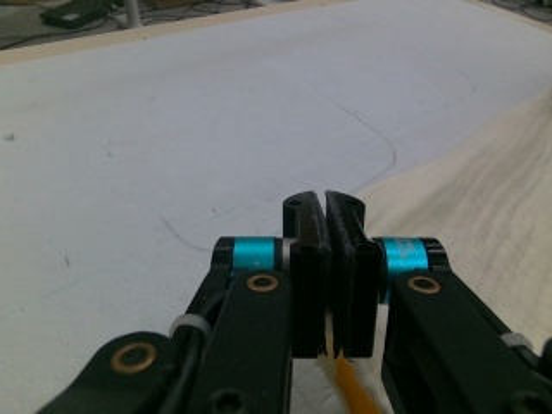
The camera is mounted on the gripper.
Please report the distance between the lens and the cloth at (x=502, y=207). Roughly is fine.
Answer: It's roughly 20 centimetres from the lens.
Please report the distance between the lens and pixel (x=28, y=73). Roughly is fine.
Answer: It's roughly 26 centimetres from the lens.
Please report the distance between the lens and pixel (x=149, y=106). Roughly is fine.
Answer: It's roughly 24 centimetres from the lens.
